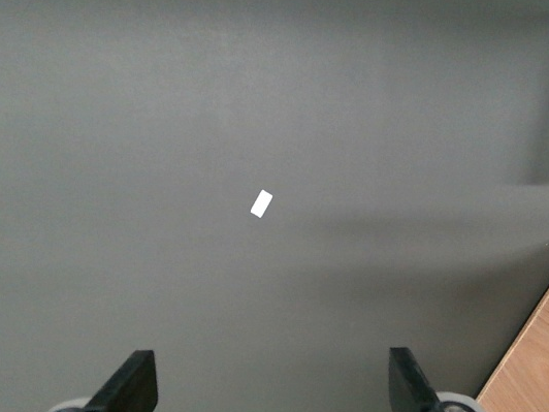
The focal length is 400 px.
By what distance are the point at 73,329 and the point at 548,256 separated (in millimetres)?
727

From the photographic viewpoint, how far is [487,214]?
552 millimetres

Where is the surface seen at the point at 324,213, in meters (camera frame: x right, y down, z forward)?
(0.072, 0.011, 0.567)

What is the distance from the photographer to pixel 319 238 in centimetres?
57.5

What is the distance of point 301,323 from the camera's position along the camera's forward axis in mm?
609

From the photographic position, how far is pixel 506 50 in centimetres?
50.2

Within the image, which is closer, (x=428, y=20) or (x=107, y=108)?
(x=428, y=20)

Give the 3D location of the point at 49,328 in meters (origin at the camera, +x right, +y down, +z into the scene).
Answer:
(-0.347, 0.190, 0.628)

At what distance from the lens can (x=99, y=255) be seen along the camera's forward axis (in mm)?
597

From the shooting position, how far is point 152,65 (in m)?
0.534

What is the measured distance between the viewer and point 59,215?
0.586m

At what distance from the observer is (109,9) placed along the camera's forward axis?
0.521 metres

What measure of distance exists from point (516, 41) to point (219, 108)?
0.392 m

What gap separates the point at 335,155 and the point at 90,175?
0.341m

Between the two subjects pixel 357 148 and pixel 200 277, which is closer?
pixel 357 148

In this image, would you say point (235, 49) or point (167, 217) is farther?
point (167, 217)

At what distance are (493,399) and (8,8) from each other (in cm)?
85.8

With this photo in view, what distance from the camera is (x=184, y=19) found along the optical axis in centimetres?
51.9

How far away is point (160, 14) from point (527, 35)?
46.4cm

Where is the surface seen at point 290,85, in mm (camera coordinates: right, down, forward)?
(22, -158, 530)

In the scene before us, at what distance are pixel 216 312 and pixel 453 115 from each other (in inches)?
17.42
